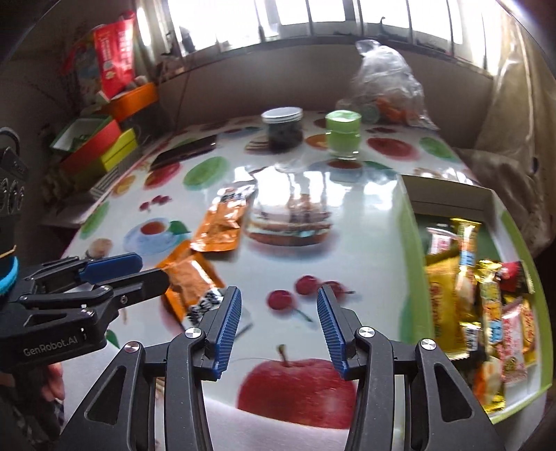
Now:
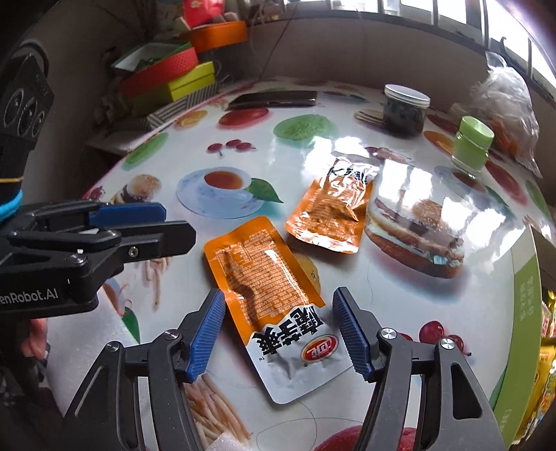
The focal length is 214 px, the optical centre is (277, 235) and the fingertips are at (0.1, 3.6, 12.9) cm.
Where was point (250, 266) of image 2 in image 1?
[179, 273]
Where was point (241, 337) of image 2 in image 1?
[178, 317]
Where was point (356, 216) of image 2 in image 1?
[237, 225]
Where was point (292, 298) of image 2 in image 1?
[204, 286]
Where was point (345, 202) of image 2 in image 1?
[228, 218]
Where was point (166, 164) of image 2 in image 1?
[112, 227]
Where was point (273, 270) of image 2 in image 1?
[192, 272]
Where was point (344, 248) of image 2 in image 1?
[228, 247]
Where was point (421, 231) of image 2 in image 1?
[289, 218]
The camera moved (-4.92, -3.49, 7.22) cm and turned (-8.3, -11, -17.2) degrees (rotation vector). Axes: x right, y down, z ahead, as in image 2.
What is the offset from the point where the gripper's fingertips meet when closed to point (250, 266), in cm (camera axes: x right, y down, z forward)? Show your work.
Match in image 1: (179, 273)
Lens distortion: small
Corrected for the turn = (179, 273) rotated by (8.3, 11, 17.2) degrees = (223, 218)
Disparity in y = 218 - 266 = -48 px
Pixels from centre = 218 - 235 = -17 px
Depth = (focal length × move down - pixels from centre × move ahead) / disparity = (214 × (-3.49) - (-17) × 7.22) / (-48) = (-746.86 - (-122.74)) / (-48) = -624.12 / (-48) = 13.0 cm
Right of the camera = (x - centre x) × depth / focal length = (250 - 277) × 13.0 / 214 = -1.6 cm
Down from the camera = (y - centre y) × depth / focal length = (266 - 235) × 13.0 / 214 = 1.9 cm
Offset = (right, down, depth) - fingertips = (-1.6, 1.9, 13.0) - (0.1, 3.6, 12.9) = (-1.7, -1.7, 0.1) cm
Would the fingertips close on that exact spot? maybe
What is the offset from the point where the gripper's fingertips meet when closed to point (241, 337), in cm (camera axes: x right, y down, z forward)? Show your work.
Match in image 1: (178, 317)
Lens distortion: noticeable, but triangulation still works here
Corrected for the turn = (178, 317) rotated by (8.3, 11, 17.2) degrees = (213, 256)
Disparity in y = 256 - 337 = -81 px
Pixels from centre = 256 - 235 = 21 px
Depth = (focal length × move down - pixels from centre × move ahead) / disparity = (214 × (-3.49) - 21 × 7.22) / (-81) = (-746.86 - 151.62) / (-81) = -898.48 / (-81) = 11.1 cm
Right of the camera ≈ -2.0 cm
Down from the camera ≈ 5.8 cm
Offset = (right, down, depth) - fingertips = (-2.0, 5.8, 11.1) - (0.1, 3.6, 12.9) = (-2.1, 2.2, -1.8) cm
Would the fingertips close on that exact spot? maybe
